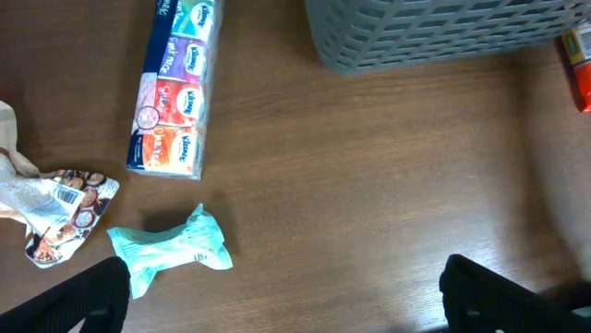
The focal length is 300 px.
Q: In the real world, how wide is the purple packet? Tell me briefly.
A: 1.9 in or so.
